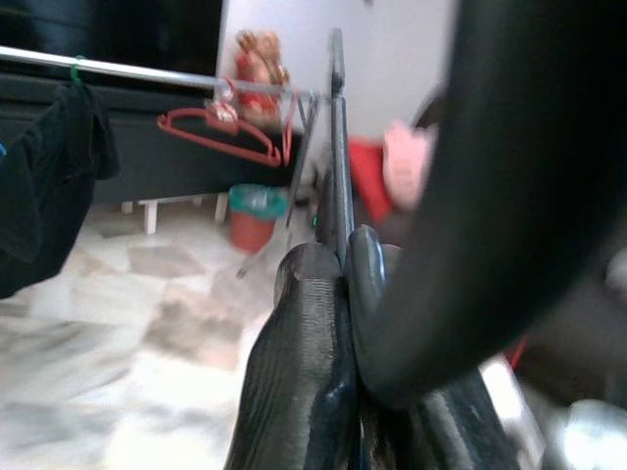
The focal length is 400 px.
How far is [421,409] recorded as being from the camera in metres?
0.061

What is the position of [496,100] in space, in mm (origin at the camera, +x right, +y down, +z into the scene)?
(21, -16, 48)

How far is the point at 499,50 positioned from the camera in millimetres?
46

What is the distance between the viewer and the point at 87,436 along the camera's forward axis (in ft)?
2.868

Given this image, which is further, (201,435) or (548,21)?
(201,435)

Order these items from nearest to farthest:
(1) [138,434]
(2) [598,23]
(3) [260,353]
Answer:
(2) [598,23] < (3) [260,353] < (1) [138,434]

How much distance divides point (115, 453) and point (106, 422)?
8.2 centimetres

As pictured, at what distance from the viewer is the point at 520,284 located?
5.1cm

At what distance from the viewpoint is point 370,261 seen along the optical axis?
0.240 feet

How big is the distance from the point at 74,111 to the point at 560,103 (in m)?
0.945

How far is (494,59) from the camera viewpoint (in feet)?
0.153

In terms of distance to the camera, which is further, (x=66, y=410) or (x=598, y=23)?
(x=66, y=410)

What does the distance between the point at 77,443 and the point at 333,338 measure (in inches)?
41.39

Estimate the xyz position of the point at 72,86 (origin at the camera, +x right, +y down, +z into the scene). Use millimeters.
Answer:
(-505, -299, 807)

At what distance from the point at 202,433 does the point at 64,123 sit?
75.5cm

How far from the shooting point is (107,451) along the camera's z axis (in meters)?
0.858

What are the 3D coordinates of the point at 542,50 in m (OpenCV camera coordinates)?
(0.025, -0.020, 0.044)

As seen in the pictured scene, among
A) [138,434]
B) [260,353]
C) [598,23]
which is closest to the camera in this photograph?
[598,23]

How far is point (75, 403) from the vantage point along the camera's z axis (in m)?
0.927

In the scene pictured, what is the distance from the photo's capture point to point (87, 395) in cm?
95.3

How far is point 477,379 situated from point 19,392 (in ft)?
3.849

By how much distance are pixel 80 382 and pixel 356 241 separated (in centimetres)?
114.2
